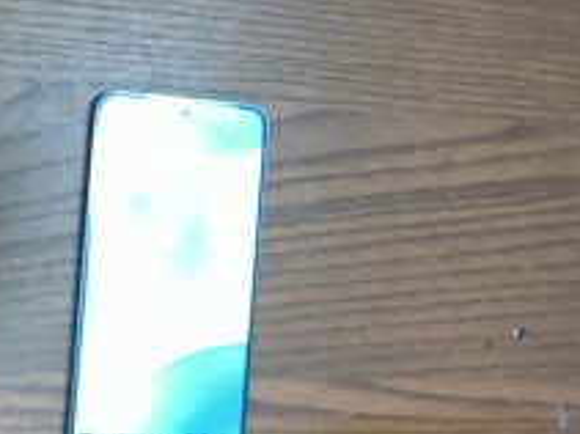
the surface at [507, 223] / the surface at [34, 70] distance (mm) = 233
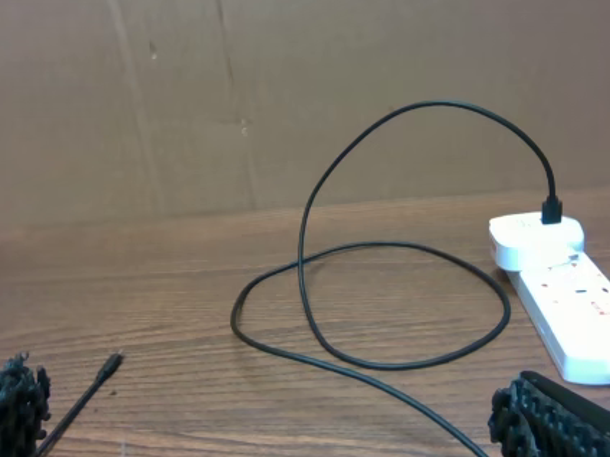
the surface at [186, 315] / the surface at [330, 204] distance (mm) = 270
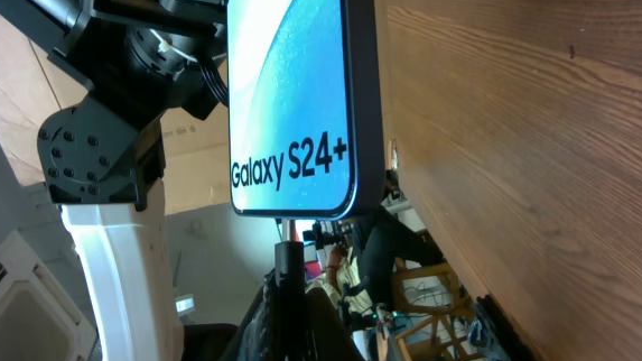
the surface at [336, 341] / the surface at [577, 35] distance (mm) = 325
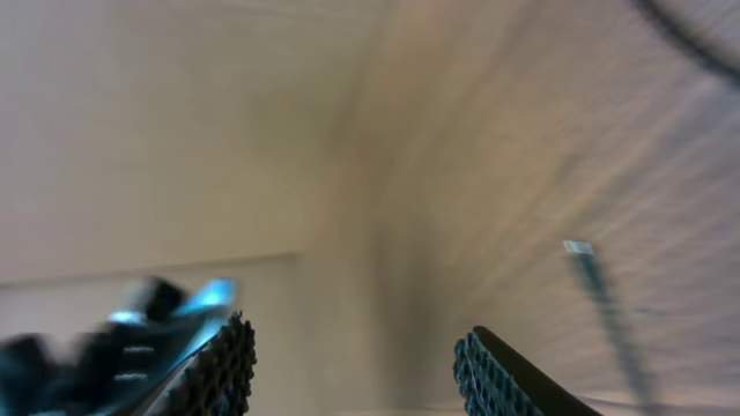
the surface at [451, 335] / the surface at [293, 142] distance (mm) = 358
